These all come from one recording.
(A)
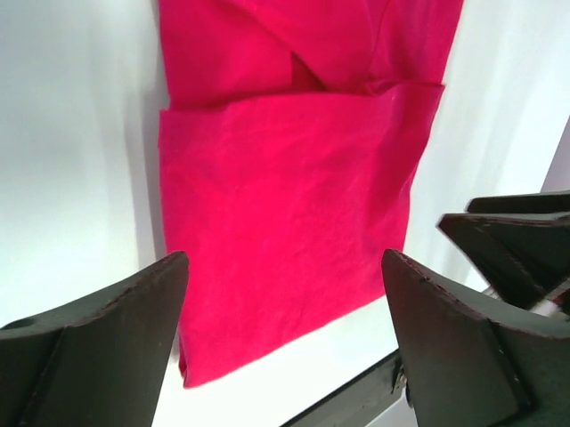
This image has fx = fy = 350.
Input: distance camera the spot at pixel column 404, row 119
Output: Its depth is about 295 mm.
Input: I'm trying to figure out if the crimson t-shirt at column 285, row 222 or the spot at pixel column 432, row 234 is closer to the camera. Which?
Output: The crimson t-shirt at column 285, row 222.
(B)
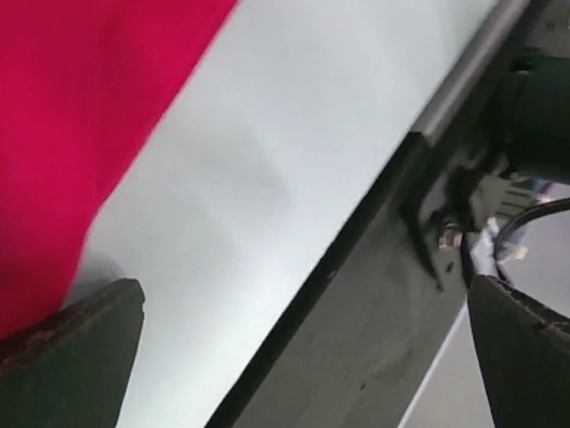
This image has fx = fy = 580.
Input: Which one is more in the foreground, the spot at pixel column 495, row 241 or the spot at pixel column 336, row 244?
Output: The spot at pixel column 336, row 244, by the look of it.
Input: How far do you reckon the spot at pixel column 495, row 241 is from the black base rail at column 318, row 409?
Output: Close to 154 mm.
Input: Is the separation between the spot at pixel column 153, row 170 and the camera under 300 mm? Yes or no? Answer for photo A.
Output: Yes
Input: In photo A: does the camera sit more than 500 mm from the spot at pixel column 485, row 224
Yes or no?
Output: No
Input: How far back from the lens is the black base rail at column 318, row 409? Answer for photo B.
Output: It's about 237 mm away.
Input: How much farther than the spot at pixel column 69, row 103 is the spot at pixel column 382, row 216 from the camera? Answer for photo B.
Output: 113 mm more distance.
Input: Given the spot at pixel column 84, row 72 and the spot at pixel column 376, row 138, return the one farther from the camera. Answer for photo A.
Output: The more distant is the spot at pixel column 376, row 138.
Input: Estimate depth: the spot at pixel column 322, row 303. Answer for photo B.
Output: Close to 222 mm.
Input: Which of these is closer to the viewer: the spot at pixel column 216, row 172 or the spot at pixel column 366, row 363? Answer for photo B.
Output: Should be the spot at pixel column 216, row 172.
